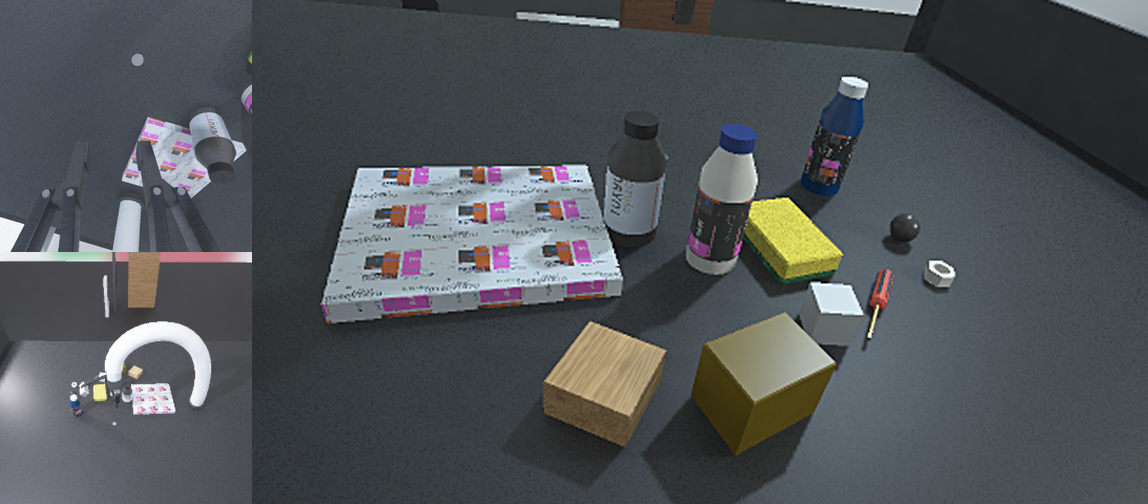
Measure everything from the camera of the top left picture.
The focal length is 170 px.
The estimated depth of the coin seen at (137,60) from the camera is 26.7 centimeters.
The estimated depth of the box seen at (173,156) from the camera is 37.2 centimeters.
The estimated depth of the point at (110,35) from the camera is 25.0 centimeters.
The estimated depth of the bottle seen at (213,144) from the camera is 24.6 centimeters.
The estimated depth of the point at (104,89) from the camera is 31.0 centimeters.
The estimated depth of the point at (89,48) from the camera is 26.6 centimeters.
Measured from the camera, the point at (238,250) is 70.4 centimeters away.
The distance between the camera and the point at (216,84) comes out to 27.9 centimeters.
